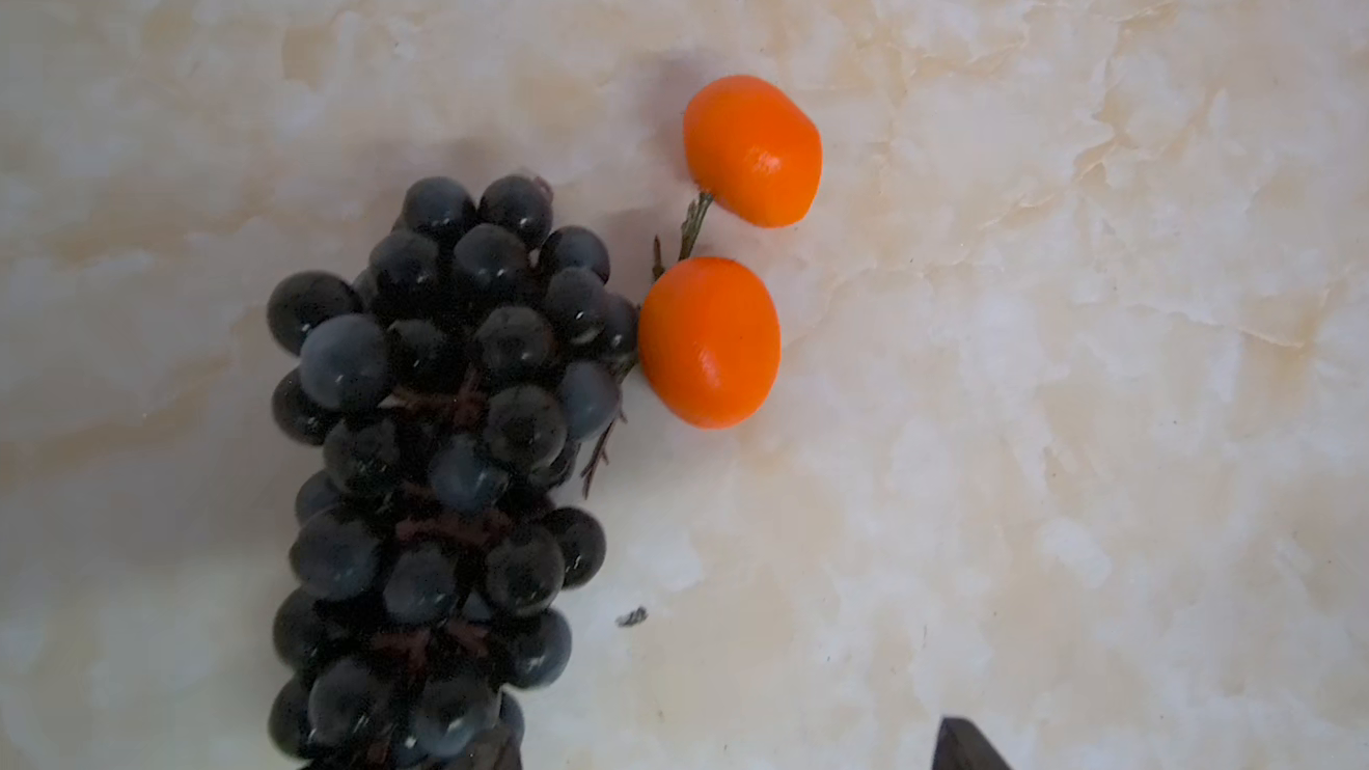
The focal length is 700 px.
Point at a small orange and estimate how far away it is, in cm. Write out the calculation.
Pixel: (751, 138)
Edge pixels: (696, 94), (810, 208)
Size in the image = √((810 − 696)² + (208 − 94)²) = 161 px
Real size ≈ 4.3 cm
Depth = focal length × real size / size in the image = 700 × 4.3 / 161 = 18.7 cm
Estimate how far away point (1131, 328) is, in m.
0.239
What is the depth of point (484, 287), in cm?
16.0
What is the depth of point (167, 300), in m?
0.185
